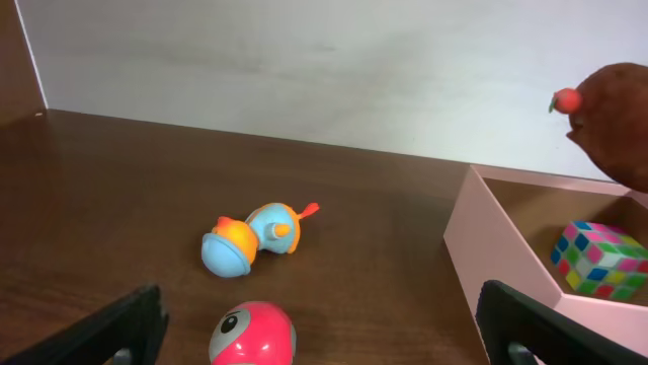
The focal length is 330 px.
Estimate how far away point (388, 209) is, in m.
0.460
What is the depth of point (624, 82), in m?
0.262
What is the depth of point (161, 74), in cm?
59.0
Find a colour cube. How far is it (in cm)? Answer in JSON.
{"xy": [599, 258], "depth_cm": 32.2}
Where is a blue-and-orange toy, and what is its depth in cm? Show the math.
Position in the image: (268, 232)
Opposite edges: (202, 254), (298, 227)
Apparent size = sqrt((298 - 202)**2 + (254 - 227)**2) = 100 px
Physical size ~ 9.7 cm
Depth = focal length * physical size / apparent size = 330 * 9.7 / 100 = 32.0 cm
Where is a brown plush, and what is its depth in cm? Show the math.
Position in the image: (609, 122)
Opposite edges: (607, 66), (607, 173)
Apparent size = 173 - 66 = 107 px
Physical size ~ 9.0 cm
Depth = focal length * physical size / apparent size = 330 * 9.0 / 107 = 27.8 cm
